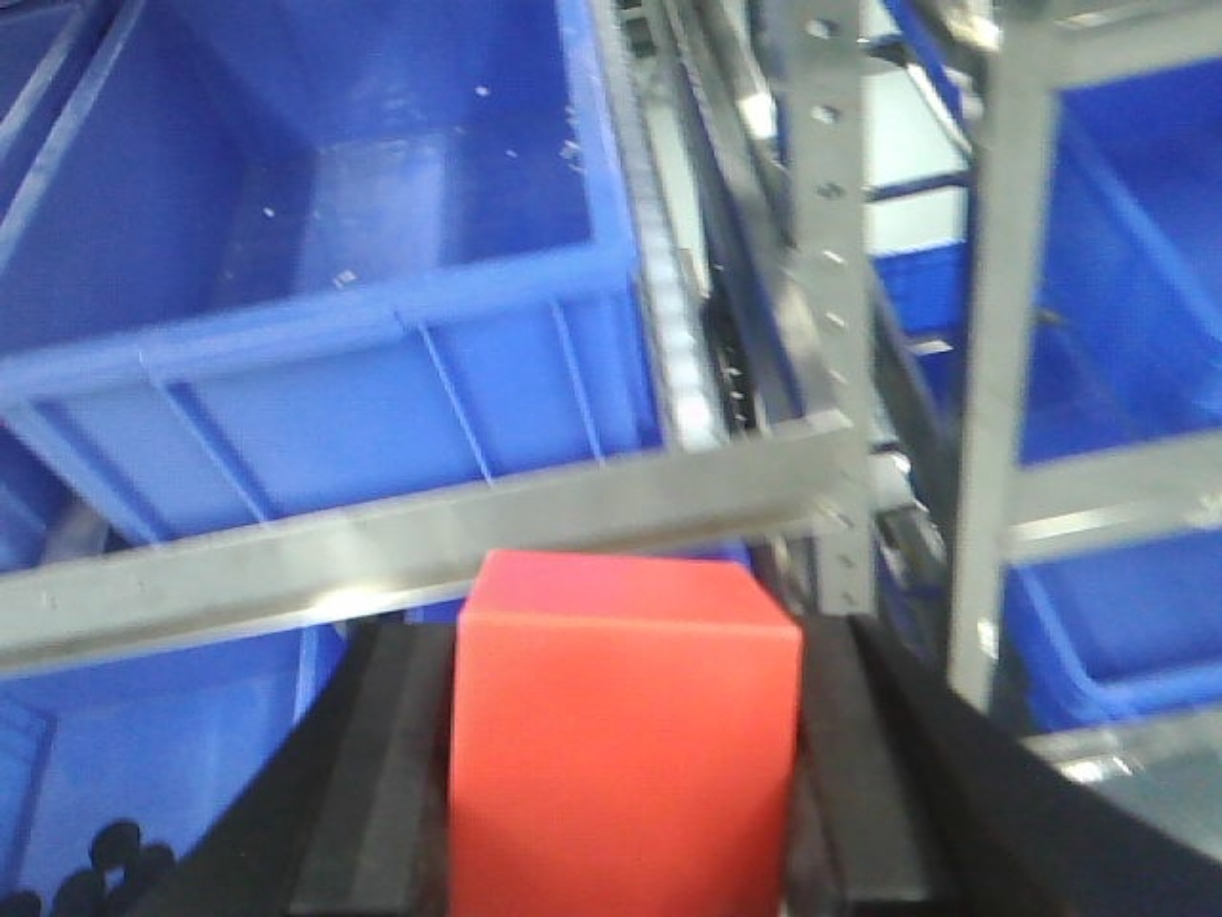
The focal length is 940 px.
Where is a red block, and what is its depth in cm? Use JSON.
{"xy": [625, 686], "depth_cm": 8.6}
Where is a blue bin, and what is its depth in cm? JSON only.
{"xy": [319, 247], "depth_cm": 79.7}
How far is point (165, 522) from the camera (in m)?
0.575
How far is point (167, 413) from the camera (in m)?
0.500
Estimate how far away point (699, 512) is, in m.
0.584
